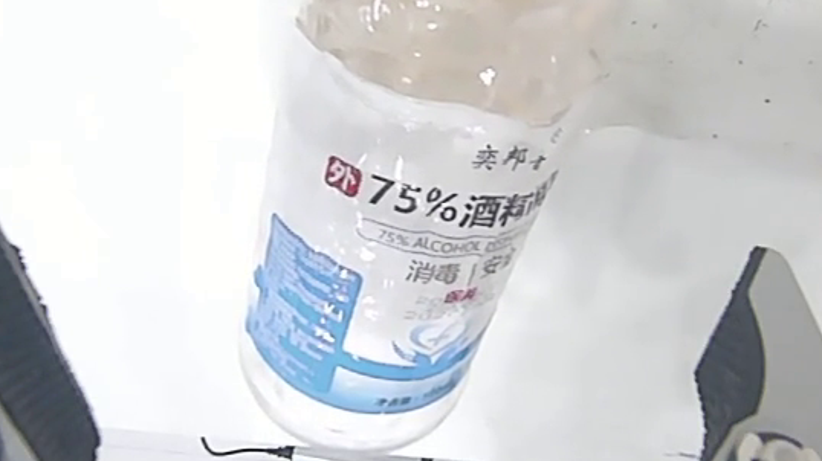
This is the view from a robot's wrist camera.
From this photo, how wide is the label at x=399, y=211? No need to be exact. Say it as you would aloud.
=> Two inches.
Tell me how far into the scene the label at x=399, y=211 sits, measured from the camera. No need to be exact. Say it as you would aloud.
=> Six inches.
